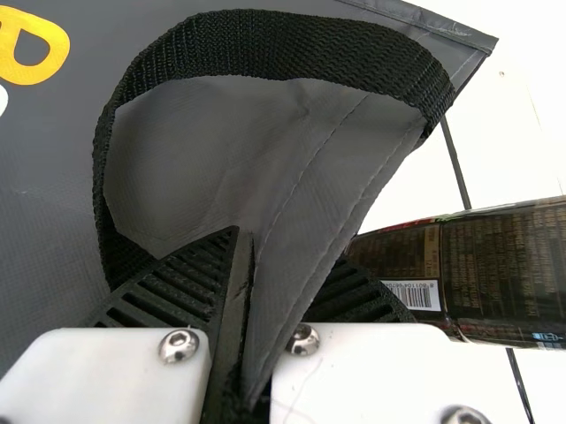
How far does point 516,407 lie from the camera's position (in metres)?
0.482

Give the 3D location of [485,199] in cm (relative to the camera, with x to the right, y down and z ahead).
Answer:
(33.4, -1.2, 56.6)

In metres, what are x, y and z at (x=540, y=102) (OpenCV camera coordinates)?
(0.531, -0.215, 0.703)

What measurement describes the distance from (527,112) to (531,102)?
33 millimetres

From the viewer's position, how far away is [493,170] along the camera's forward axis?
595mm

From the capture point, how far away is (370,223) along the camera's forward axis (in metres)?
0.446

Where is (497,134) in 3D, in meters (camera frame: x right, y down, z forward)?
(0.394, -0.132, 0.628)

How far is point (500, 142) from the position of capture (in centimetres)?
62.6

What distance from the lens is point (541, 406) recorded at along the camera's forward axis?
50.7 cm

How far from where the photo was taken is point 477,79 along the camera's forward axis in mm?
642

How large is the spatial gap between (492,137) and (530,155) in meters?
0.114

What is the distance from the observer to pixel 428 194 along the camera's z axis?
0.506 m

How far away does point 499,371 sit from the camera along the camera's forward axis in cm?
48.5

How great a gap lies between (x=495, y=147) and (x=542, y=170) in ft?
0.473

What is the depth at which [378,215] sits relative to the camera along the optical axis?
1.490 ft
